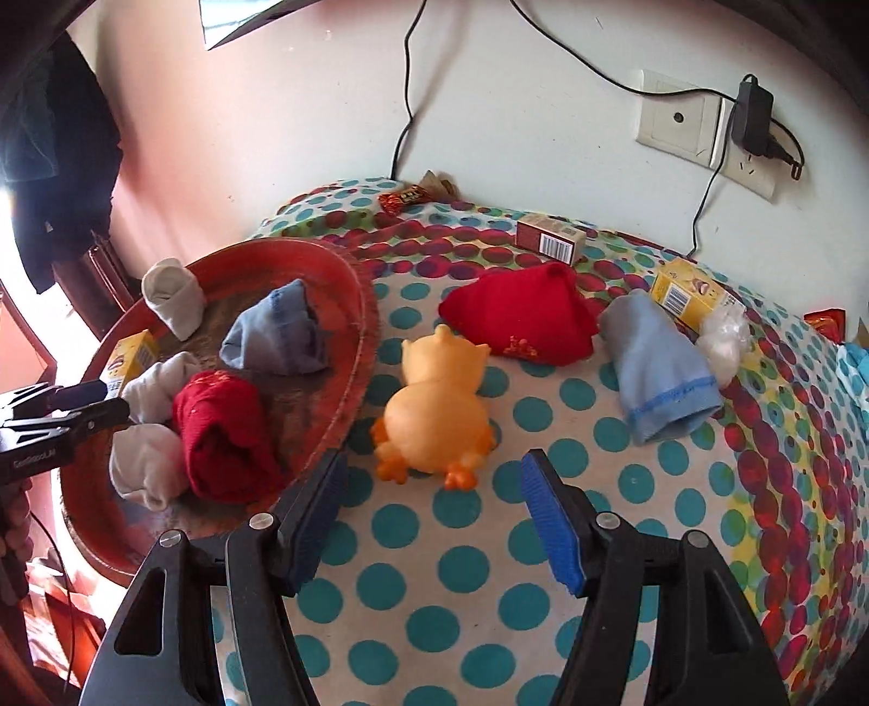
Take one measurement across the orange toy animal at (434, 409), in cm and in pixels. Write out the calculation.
True size ≈ 4.9 cm
Edge pixels: (394, 395), (491, 430)
Size in the image = √((491 − 394)² + (430 − 395)²) = 103 px
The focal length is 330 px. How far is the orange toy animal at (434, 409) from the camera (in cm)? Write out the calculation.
Distance from the camera = focal length × true size ÷ size in the image = 330 × 4.9 ÷ 103 = 15.7 cm
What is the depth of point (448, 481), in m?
0.144
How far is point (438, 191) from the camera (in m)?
0.380
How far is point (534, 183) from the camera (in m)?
0.328
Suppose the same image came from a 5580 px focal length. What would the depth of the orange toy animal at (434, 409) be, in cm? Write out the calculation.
Distance from the camera = focal length × true size ÷ size in the image = 5580 × 4.9 ÷ 103 = 265.5 cm
